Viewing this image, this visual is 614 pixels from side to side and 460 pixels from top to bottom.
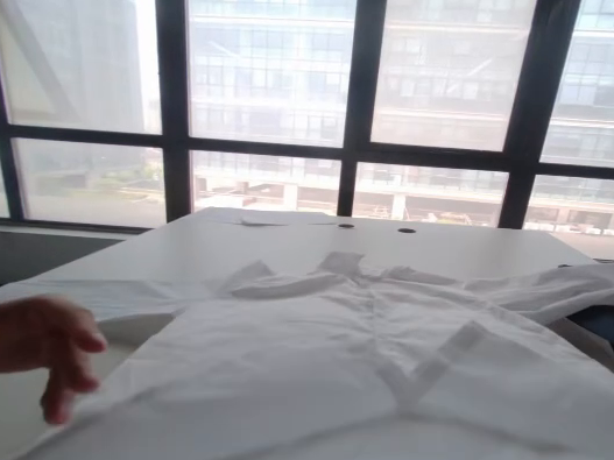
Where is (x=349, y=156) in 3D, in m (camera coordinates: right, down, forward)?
(0.197, -0.446, 1.646)

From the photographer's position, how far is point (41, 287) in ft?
2.463

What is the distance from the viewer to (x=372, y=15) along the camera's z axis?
1423mm

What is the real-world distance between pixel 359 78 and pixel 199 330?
1.504m

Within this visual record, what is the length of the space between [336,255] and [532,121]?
1.360 meters

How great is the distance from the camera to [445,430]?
0.783ft

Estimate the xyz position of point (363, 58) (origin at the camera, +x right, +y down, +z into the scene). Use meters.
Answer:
(0.238, -0.961, 1.467)

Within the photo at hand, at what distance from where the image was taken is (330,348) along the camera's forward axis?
0.998 feet

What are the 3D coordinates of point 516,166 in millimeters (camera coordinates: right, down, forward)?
(938, -380, 1508)

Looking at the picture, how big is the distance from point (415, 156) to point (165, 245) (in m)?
1.115

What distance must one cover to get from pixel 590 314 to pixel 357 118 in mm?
1340

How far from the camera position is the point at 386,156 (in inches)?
63.14

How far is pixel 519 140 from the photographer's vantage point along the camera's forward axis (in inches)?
59.44

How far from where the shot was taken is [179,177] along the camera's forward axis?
6.545ft

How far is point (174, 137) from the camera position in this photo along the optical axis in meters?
1.897

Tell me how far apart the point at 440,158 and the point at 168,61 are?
1.331m

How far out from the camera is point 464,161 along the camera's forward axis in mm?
1579
